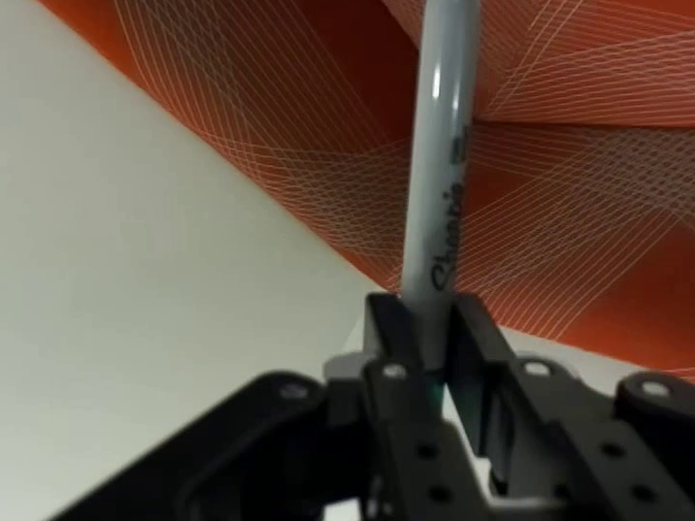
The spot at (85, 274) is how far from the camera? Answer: Roughly 1.122 m.
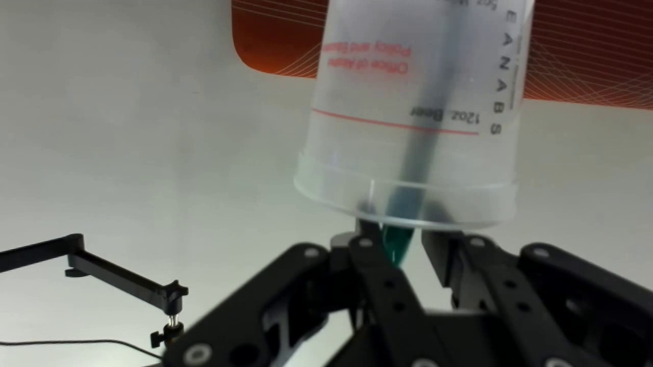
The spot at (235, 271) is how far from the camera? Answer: Roughly 1.149 m.
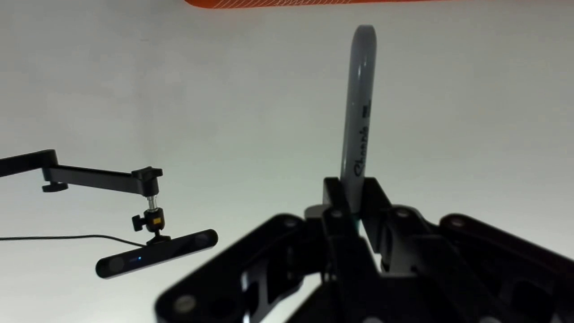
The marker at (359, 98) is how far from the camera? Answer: Roughly 0.147 m.
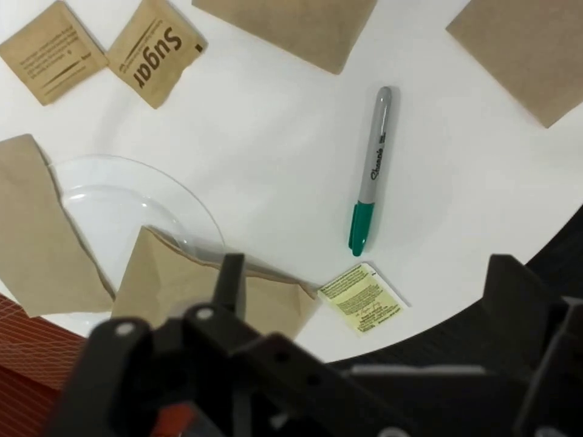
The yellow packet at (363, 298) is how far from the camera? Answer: Roughly 0.395 m.
